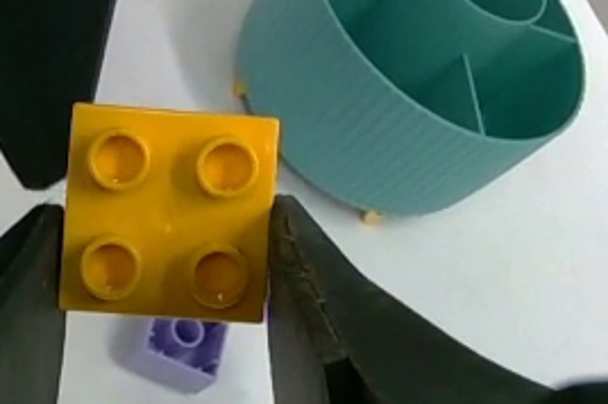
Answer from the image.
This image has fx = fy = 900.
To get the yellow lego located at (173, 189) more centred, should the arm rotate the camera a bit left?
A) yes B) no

A

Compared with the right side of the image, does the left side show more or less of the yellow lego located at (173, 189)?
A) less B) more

B

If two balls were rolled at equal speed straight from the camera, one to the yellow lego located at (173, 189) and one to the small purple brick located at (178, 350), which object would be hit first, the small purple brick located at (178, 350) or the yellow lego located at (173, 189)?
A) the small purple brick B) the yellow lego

B

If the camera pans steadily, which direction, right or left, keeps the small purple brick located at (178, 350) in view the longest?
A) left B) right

A

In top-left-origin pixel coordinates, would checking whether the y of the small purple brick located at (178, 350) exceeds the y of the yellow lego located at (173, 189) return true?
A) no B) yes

B

